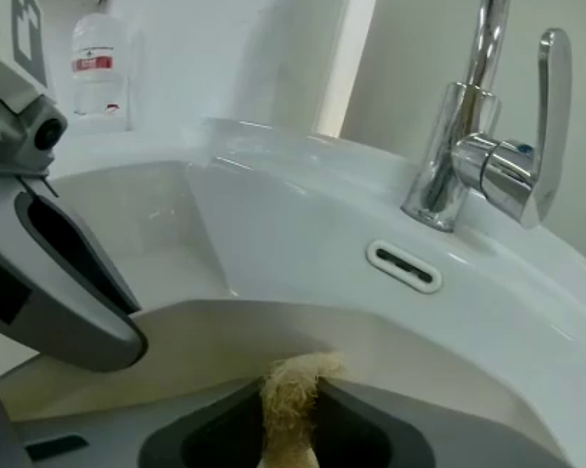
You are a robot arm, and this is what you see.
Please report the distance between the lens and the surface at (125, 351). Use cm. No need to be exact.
7 cm.
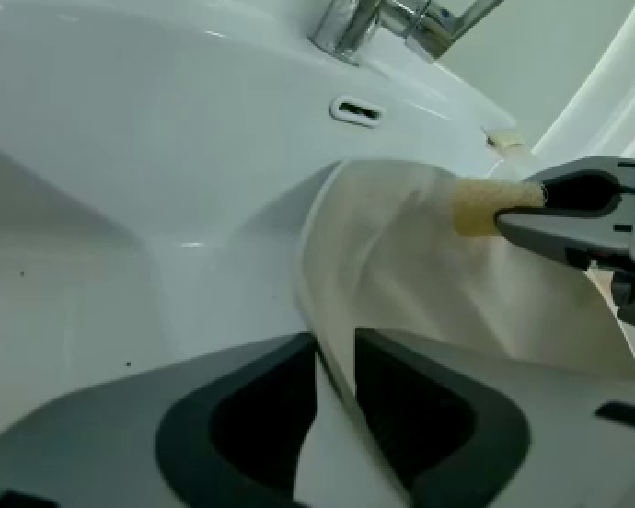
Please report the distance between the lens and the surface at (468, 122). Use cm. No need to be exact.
37 cm.
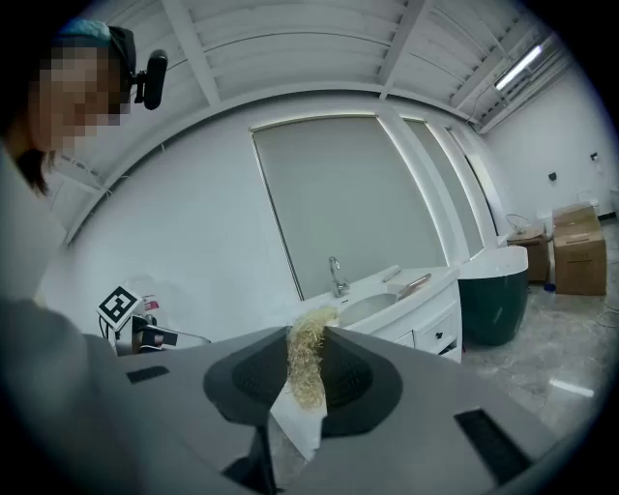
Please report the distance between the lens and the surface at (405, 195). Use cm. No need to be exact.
129 cm.
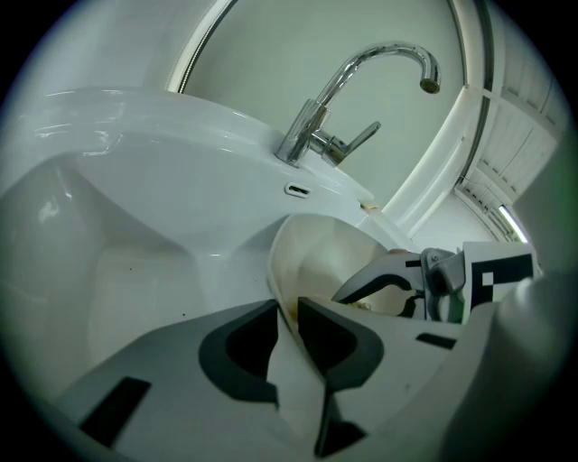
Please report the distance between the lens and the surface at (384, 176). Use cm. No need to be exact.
74 cm.
